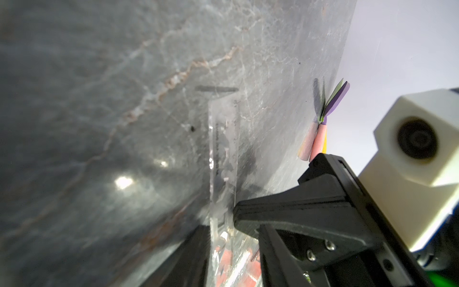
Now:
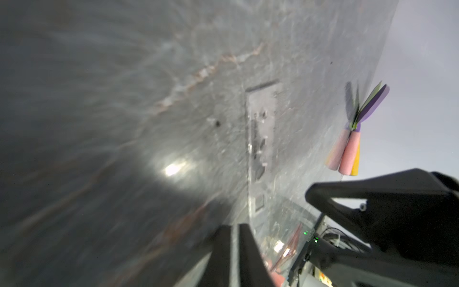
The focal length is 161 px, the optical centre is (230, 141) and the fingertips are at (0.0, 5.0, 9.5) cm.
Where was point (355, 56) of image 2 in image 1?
[320, 56]
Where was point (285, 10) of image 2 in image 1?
[254, 15]
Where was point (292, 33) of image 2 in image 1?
[262, 36]
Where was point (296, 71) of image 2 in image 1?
[267, 72]
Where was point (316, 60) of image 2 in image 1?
[285, 61]
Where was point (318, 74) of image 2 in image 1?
[288, 75]
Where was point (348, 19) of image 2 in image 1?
[314, 22]
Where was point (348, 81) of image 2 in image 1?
[315, 79]
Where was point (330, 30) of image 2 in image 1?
[297, 33]
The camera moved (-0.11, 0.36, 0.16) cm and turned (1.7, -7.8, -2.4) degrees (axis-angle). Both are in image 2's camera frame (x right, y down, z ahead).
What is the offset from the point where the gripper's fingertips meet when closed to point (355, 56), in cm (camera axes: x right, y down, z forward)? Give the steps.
Same point in image 1: (320, 56)
Lens distortion: small
With the camera's turn undone = (320, 56) rotated by (-1.7, 7.8, 2.4) degrees = (353, 59)
Disparity in y = 59 - 56 = 3 px, too small to triangulate
Depth ≈ 20.3 cm
Right of the camera ≈ 15.7 cm
Down from the camera ≈ -10.0 cm
Offset = (right, down, depth) - fingertips = (15.7, -10.0, 20.3) - (0.0, 5.0, 9.5) = (15.7, -15.0, 10.8) cm
Would the fingertips close on that exact spot? no
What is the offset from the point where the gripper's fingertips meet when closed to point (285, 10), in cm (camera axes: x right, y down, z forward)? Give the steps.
Same point in image 1: (254, 15)
Lens distortion: small
With the camera's turn undone = (254, 15) rotated by (-1.7, 7.8, 2.4) degrees = (281, 20)
Disparity in y = 20 - 10 = 10 px
Pixels from centre = 20 - 141 = -121 px
Depth = (focal length * move down - pixels from centre * move ahead) / disparity = (161 * 0.36 - (-121) * 0.16) / 10 = (57.96 - (-19.36)) / 10 = 77.32 / 10 = 7.7 cm
Right of the camera ≈ 2.6 cm
Down from the camera ≈ -5.9 cm
Offset = (right, down, depth) - fingertips = (2.6, -5.9, 7.7) - (0.0, 5.0, 9.5) = (2.6, -10.9, -1.8) cm
Would the fingertips close on that exact spot? no
